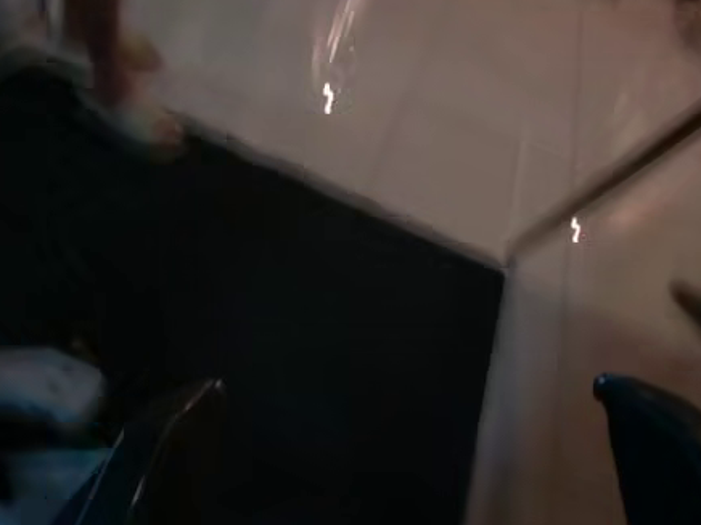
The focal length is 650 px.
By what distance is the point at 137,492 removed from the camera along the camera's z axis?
2.98 inches

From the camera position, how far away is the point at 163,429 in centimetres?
8.7

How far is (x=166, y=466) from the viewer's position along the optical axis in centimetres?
8.4

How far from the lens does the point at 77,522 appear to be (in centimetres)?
7.3
